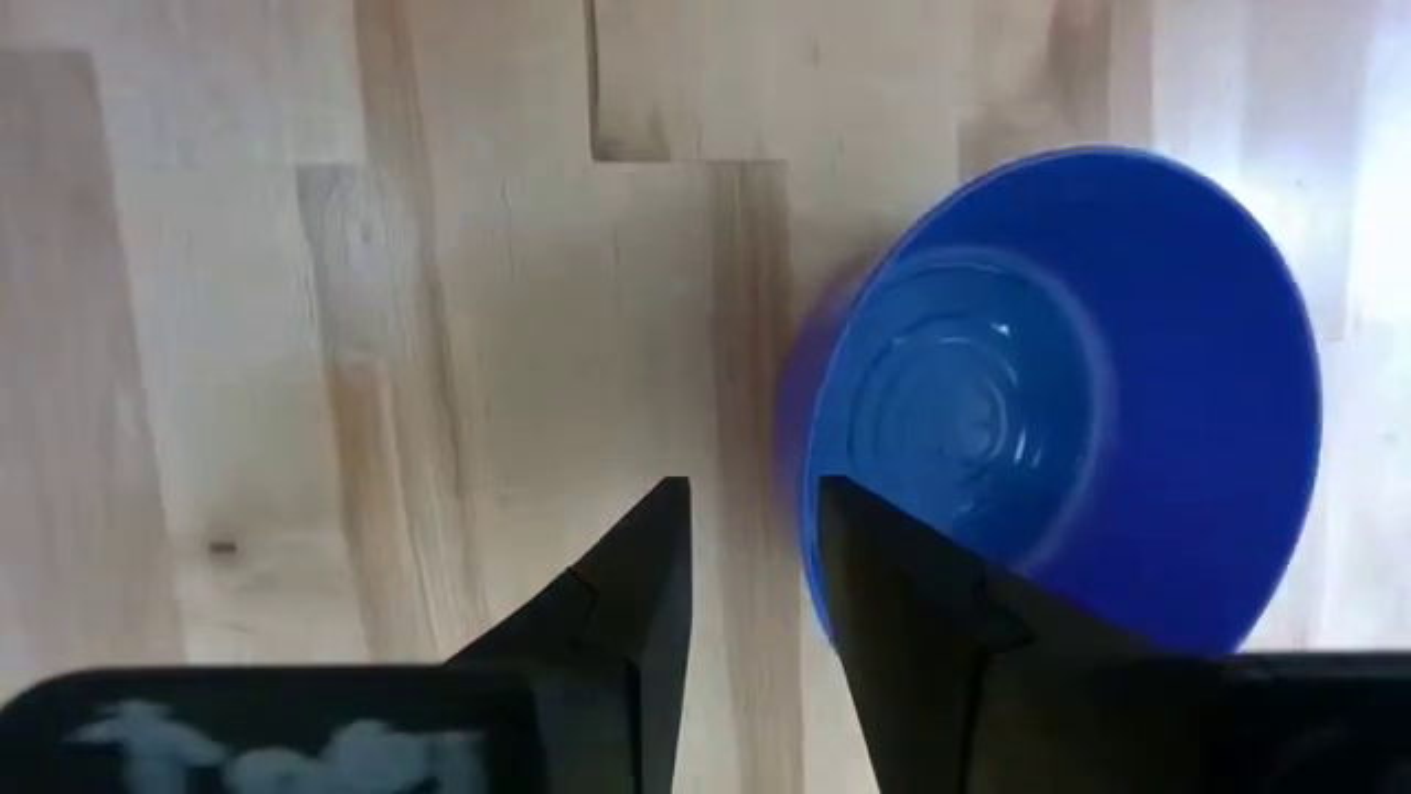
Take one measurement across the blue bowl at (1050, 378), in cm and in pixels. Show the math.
Actual size ≈ 11.0 cm
Edges: (783, 375), (1320, 411)
Apparent size = √((1320 - 783)² + (411 - 375)²) = 538 px
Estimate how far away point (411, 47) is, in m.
0.142
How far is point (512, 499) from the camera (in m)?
0.159
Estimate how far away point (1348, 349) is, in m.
0.209
